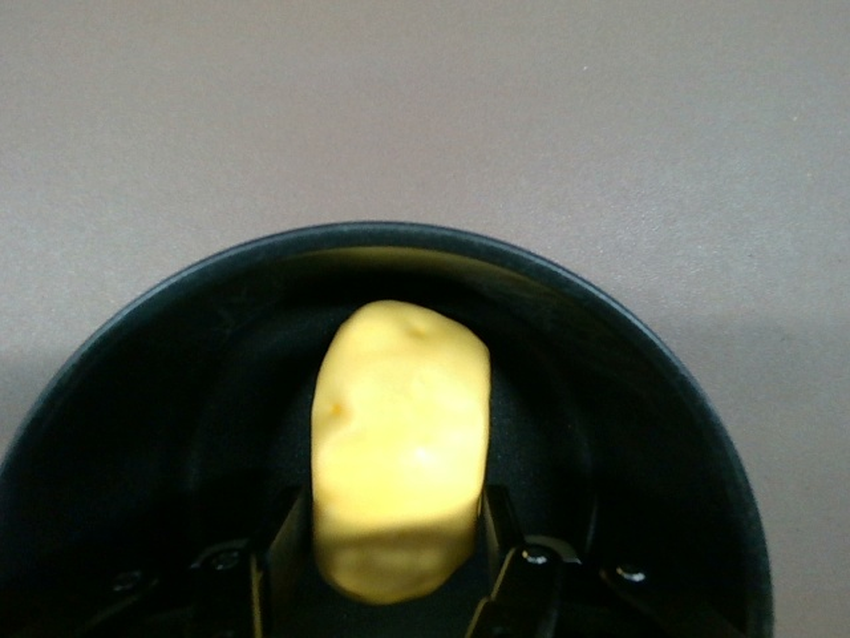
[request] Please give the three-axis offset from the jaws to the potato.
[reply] Roughly 0.3 centimeters to the right, 3.1 centimeters up and 2.5 centimeters back.
